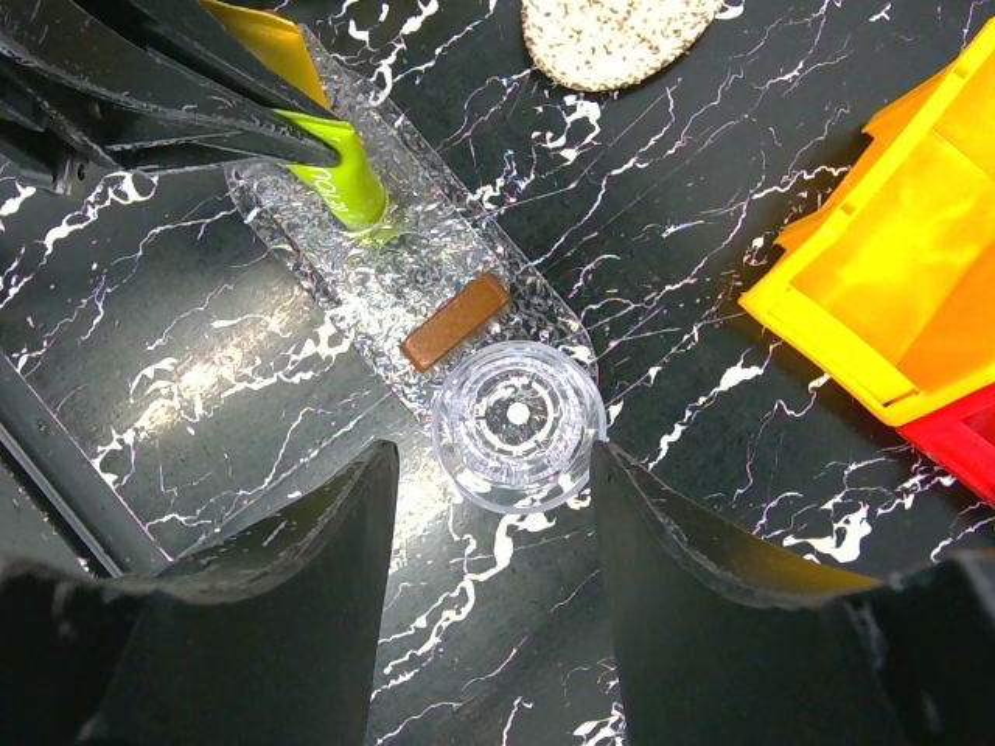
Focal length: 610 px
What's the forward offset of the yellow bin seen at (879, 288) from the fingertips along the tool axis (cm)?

20.7

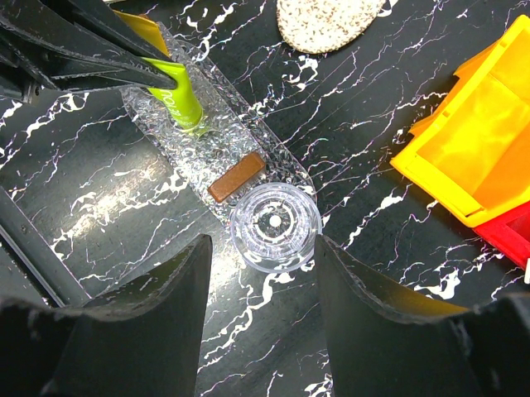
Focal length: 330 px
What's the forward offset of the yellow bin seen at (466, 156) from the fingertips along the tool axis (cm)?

21.0

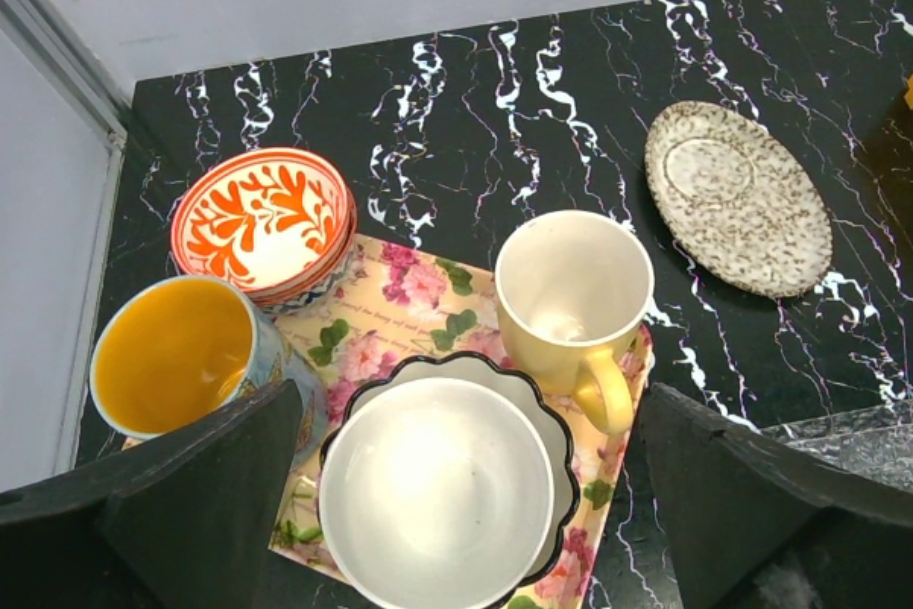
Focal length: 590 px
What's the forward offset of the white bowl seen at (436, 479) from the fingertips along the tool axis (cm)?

7.0

